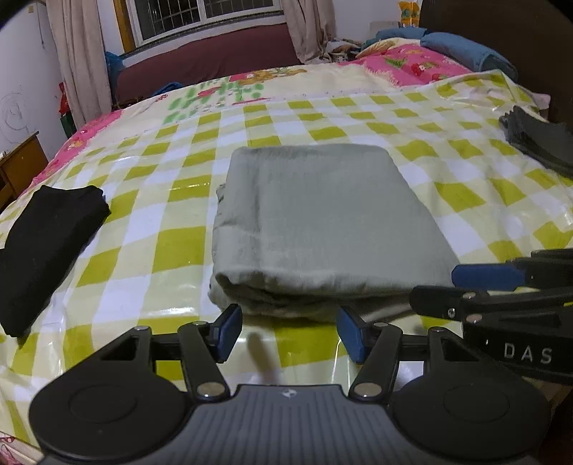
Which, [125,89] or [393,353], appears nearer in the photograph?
[393,353]

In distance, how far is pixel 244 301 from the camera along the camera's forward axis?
6.72 inches

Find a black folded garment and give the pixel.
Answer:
(47, 243)

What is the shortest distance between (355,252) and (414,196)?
0.105 metres

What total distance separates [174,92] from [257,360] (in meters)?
1.264

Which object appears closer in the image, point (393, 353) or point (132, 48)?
point (393, 353)

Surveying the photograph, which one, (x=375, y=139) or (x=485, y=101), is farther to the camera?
(x=485, y=101)

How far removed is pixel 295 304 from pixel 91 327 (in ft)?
0.630

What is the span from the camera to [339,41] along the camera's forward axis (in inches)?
66.82

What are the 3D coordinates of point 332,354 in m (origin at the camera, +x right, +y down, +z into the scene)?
(0.030, 0.071, 0.165)

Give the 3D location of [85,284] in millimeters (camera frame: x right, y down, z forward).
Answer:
(-225, 42, 233)

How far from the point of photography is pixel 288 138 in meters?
0.429

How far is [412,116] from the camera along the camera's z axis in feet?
1.635

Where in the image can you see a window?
(207, 18)

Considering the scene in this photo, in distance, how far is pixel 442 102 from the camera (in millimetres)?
540

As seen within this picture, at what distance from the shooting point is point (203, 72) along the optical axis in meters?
1.745

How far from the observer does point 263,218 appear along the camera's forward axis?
231 millimetres

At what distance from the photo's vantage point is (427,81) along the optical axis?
25.04 inches

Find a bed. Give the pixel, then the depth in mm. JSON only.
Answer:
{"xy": [322, 118], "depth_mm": 492}

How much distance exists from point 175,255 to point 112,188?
24.4 cm

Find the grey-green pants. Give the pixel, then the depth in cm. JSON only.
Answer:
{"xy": [322, 218], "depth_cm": 23.2}
